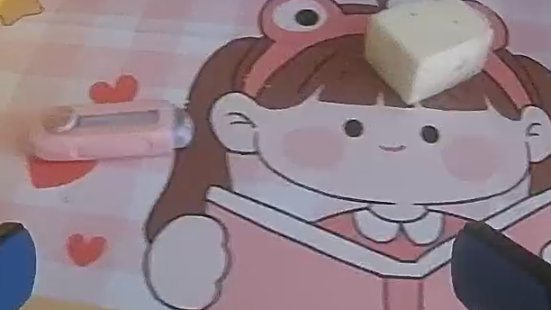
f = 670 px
(1) How far should the jaws open to grab the cream foam cube?
A: 4.2 inches B: 2.4 inches
Solution: B
